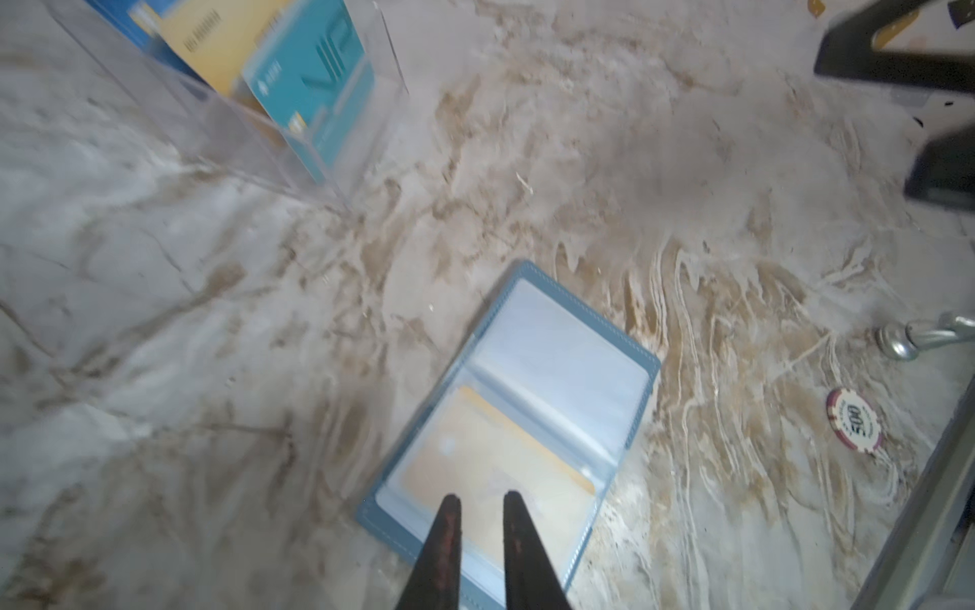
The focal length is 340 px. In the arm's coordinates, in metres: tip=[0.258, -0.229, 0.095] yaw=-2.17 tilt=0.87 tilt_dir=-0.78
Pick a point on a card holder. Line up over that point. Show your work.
Card holder: at (559, 343)
Going straight down, the gripper lands at: (442, 499)
Error right in the image ≈ 0.062 m
Error up in the image ≈ 0.074 m
Image right, in the arm's axes = (cos(yaw), sin(yaw)) = (cos(-2.17), sin(-2.17)) = (-0.564, -0.826)
Image up, in the arm's axes = (-sin(yaw), cos(yaw)) = (0.826, -0.564)
Move = error right · image right + error up · image up = 0.062 · (-0.564, -0.826) + 0.074 · (0.826, -0.564) = (0.026, -0.093) m
New position = tip + move = (0.258, -0.229) + (0.026, -0.093) = (0.284, -0.322) m
Length of the move = √(0.026² + (-0.093)²) = 0.097 m
Lined up already (within 0.02 m)? 0.097 ≥ 0.02, so no
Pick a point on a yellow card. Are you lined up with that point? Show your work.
Yellow card: at (490, 449)
Going straight down, the gripper lands at: (442, 499)
Error right in the image ≈ 0.022 m
Error up in the image ≈ 0.021 m
Image right, in the arm's axes = (cos(yaw), sin(yaw)) = (cos(-2.17), sin(-2.17)) = (-0.564, -0.826)
Image up, in the arm's axes = (-sin(yaw), cos(yaw)) = (0.826, -0.564)
Move = error right · image right + error up · image up = 0.022 · (-0.564, -0.826) + 0.021 · (0.826, -0.564) = (0.005, -0.030) m
New position = tip + move = (0.258, -0.229) + (0.005, -0.030) = (0.263, -0.259) m
Length of the move = √(0.005² + (-0.030)²) = 0.030 m
Lined up (within 0.02 m)? 0.030 ≥ 0.02, so no
